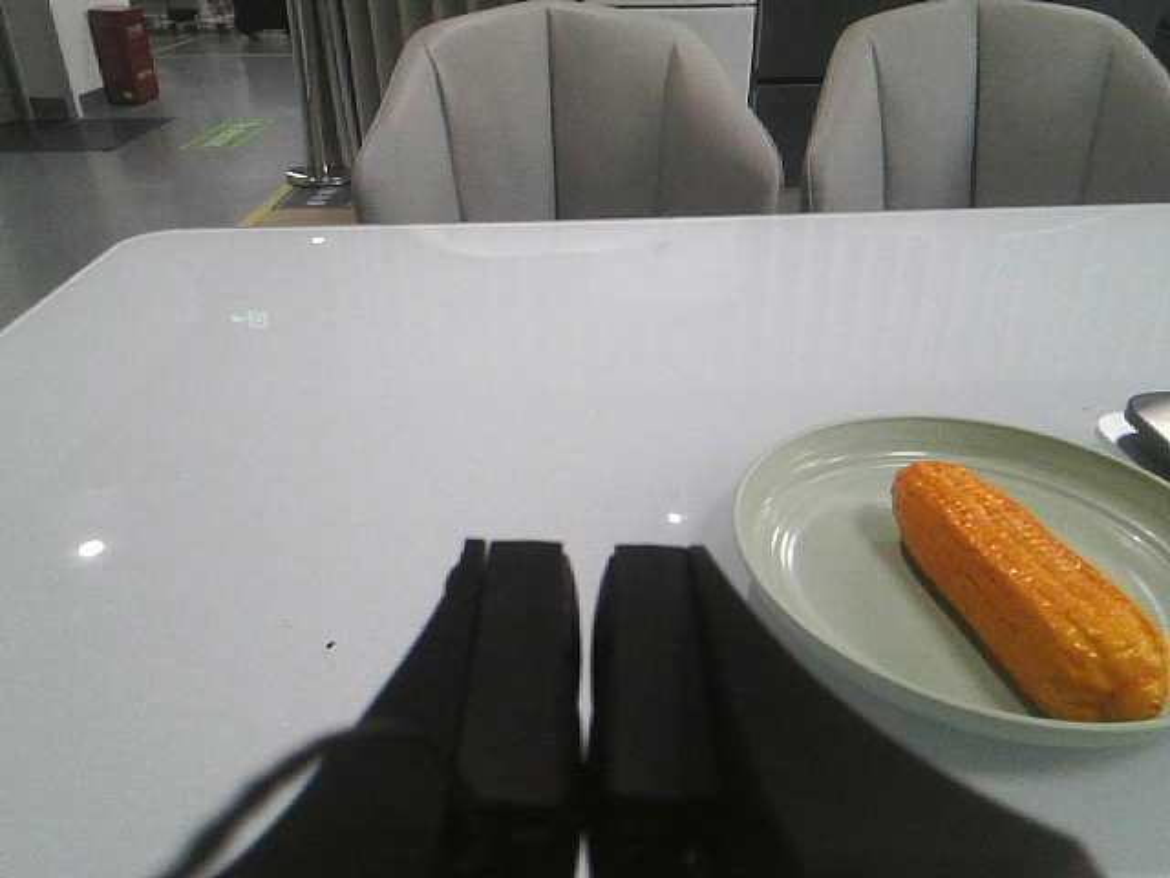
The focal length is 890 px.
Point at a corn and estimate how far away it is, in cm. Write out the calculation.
Position in the image: (1074, 641)
Edges: (982, 639), (1071, 549)
Apparent size = √((1071 − 982)² + (639 − 549)²) = 127 px
Actual size ≈ 4.5 cm
Distance = focal length × actual size ÷ apparent size = 890 × 4.5 ÷ 127 = 31.5 cm
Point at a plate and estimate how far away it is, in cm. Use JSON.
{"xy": [818, 538], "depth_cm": 39.2}
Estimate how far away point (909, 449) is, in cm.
44.4
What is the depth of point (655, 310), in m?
0.659
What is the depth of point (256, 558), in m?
0.405
